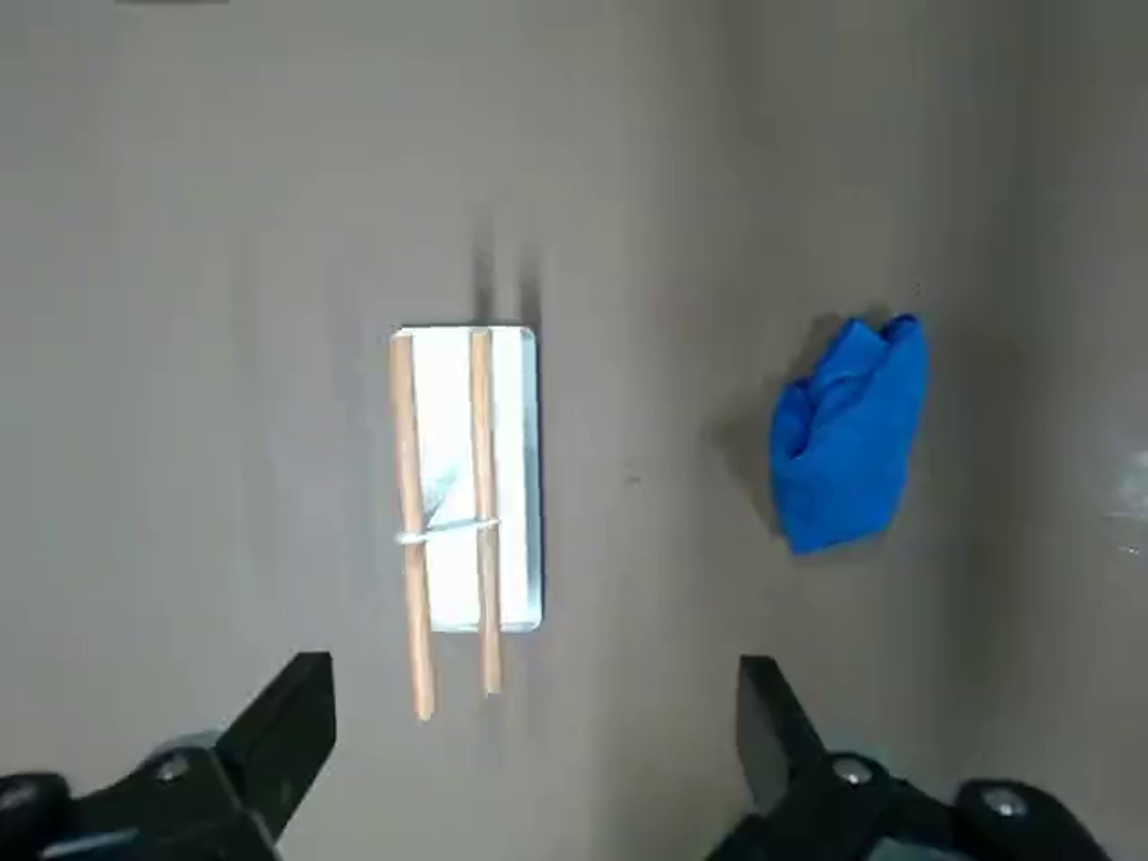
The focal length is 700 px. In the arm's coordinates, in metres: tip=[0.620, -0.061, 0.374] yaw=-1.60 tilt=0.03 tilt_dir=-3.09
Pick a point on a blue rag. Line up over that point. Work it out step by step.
Blue rag: at (843, 431)
Going straight down, the gripper lands at: (573, 427)
Offset right in the image ≈ 0.191 m
Offset up in the image ≈ 0.003 m
Image right, in the arm's axes = (cos(yaw), sin(yaw)) = (cos(-1.60), sin(-1.60)) = (-0.029, -1.000)
Image up, in the arm's axes = (-sin(yaw), cos(yaw)) = (1.000, -0.029)
Move = offset right × image right + offset up × image up = 0.191 × (-0.029, -1.000) + 0.003 × (1.000, -0.029) = (-0.003, -0.191) m
Goal = tip + move = (0.620, -0.061) + (-0.003, -0.191) = (0.617, -0.252) m
Length of the move = √((-0.003)² + (-0.191)²) = 0.191 m
Lined up to begin with (within 0.02 m)? 0.191 ≥ 0.02, so no
